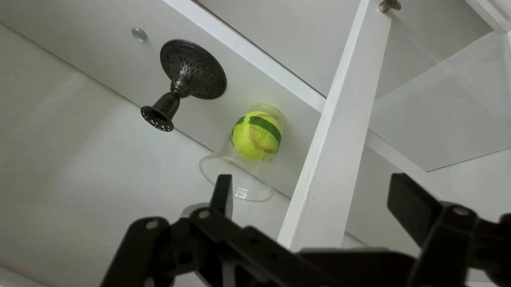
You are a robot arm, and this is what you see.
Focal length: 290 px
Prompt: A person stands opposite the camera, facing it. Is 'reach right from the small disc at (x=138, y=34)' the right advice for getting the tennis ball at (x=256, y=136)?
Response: No.

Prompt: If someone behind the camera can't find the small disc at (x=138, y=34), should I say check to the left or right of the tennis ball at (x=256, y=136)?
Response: Left.

